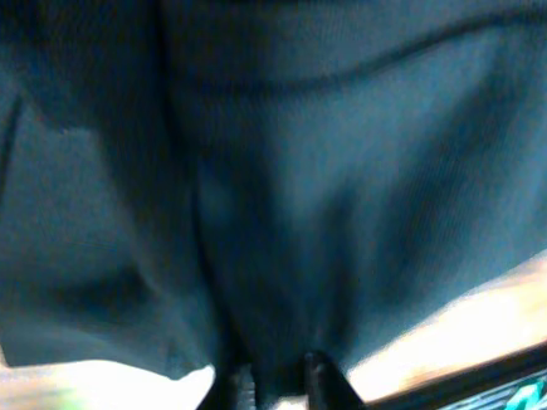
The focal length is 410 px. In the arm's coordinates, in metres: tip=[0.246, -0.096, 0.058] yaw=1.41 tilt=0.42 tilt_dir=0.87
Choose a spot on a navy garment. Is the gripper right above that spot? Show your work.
Navy garment: at (248, 174)
Going straight down, the gripper lands at: (214, 219)
Error right in the image ≈ 0.014 m
Error up in the image ≈ 0.014 m
Image right, in the arm's axes = (cos(yaw), sin(yaw)) = (cos(1.41), sin(1.41)) = (0.160, 0.987)
Image up, in the arm's axes = (-sin(yaw), cos(yaw)) = (-0.987, 0.160)
Move = error right × image right + error up × image up = 0.014 × (0.160, 0.987) + 0.014 × (-0.987, 0.160) = (-0.012, 0.016) m
Goal = tip + move = (0.246, -0.096) + (-0.012, 0.016) = (0.234, -0.080) m
Distance to move = √((-0.012)² + 0.016²) = 0.02000 m
Lined up (within 0.02 m)? 0.02000 ≥ 0.02, so no
